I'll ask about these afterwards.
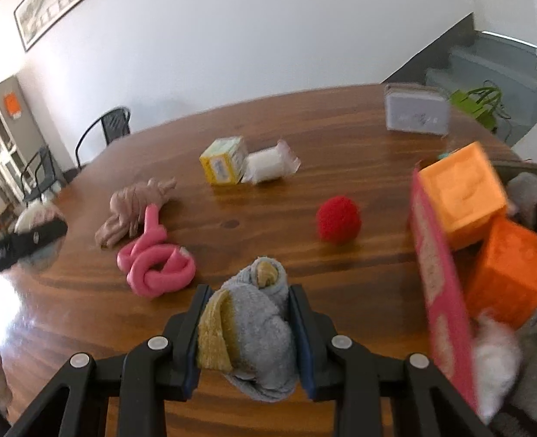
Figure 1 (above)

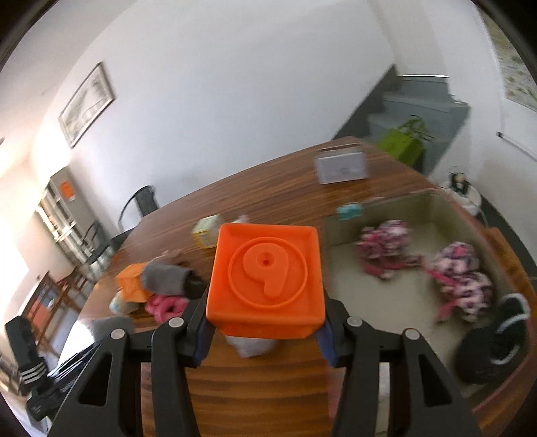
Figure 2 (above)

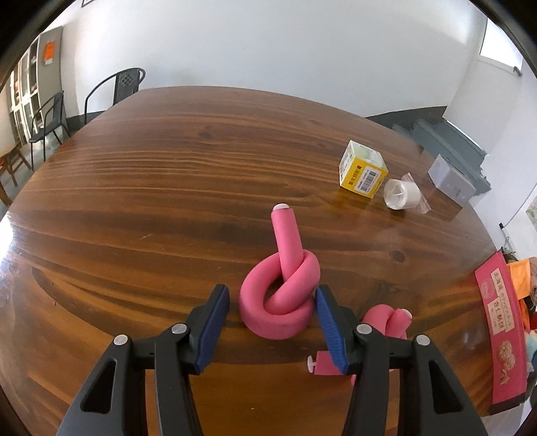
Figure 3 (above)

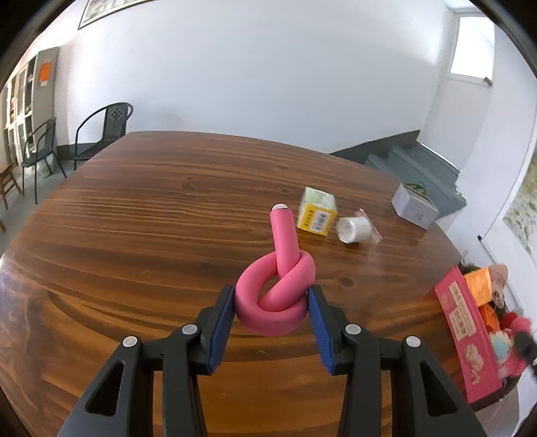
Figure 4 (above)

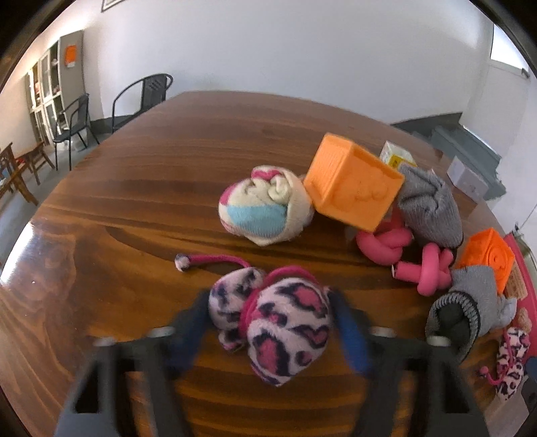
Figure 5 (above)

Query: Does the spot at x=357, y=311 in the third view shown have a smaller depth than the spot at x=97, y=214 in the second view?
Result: yes
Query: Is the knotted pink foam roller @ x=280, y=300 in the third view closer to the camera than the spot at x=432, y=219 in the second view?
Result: yes
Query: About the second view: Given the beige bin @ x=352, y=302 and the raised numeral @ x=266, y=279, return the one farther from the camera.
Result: the beige bin
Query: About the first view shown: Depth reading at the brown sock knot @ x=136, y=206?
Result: about 295 millimeters
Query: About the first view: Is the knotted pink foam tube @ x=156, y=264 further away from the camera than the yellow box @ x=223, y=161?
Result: no
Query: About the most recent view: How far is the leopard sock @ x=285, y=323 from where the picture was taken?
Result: about 83 millimeters
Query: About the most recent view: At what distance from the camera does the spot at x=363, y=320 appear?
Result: about 80 millimeters
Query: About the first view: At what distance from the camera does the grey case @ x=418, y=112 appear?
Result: about 344 millimeters
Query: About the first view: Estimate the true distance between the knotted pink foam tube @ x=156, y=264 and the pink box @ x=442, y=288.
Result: about 234 millimeters
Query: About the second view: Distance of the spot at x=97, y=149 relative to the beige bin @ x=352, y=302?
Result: about 2995 millimeters
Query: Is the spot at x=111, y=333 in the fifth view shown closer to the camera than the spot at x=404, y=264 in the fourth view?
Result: yes
